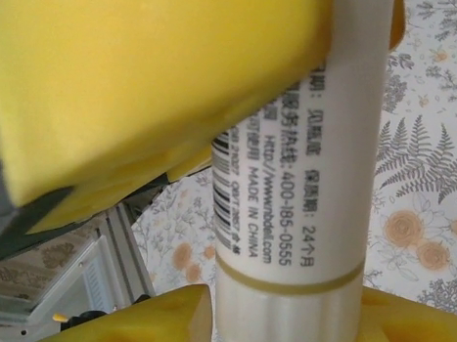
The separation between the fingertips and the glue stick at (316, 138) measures 6.1 centimetres.
